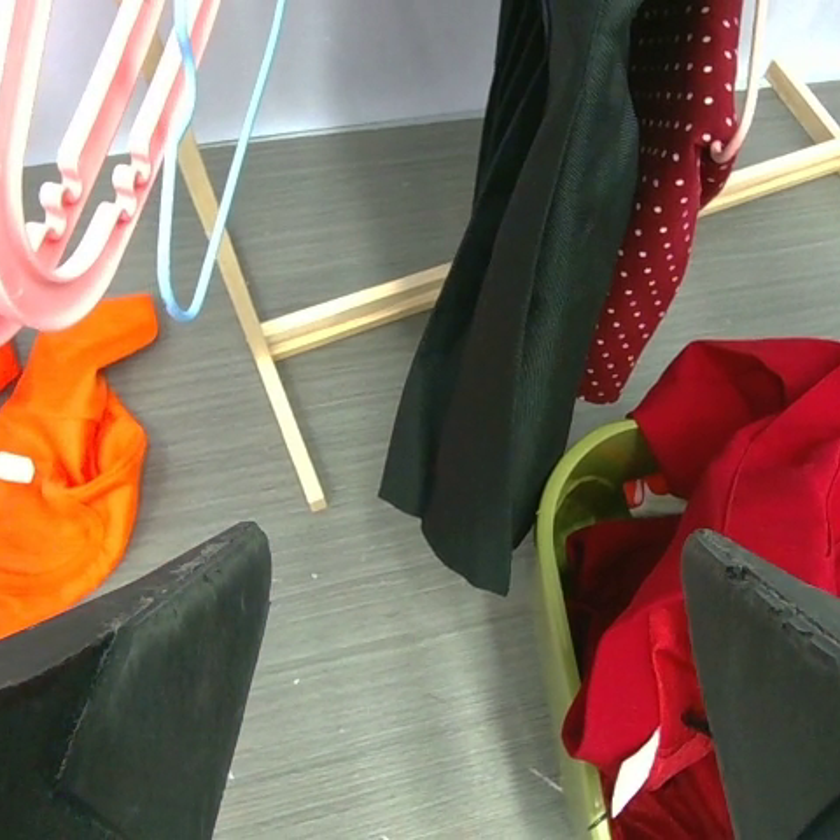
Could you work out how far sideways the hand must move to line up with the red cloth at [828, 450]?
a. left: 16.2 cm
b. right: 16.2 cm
b. right: 16.2 cm

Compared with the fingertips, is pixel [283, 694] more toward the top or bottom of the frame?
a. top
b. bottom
b. bottom

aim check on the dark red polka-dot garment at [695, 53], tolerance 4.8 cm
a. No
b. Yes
a. No

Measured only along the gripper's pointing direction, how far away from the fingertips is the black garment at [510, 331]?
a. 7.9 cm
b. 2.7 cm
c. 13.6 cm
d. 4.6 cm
c. 13.6 cm

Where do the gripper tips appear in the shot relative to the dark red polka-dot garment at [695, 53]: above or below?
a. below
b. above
a. below

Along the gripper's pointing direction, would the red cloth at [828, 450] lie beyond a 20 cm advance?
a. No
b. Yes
a. No

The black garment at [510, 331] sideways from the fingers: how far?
Right: 1.2 cm

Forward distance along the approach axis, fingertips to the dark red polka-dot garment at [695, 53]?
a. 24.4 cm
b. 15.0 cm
a. 24.4 cm

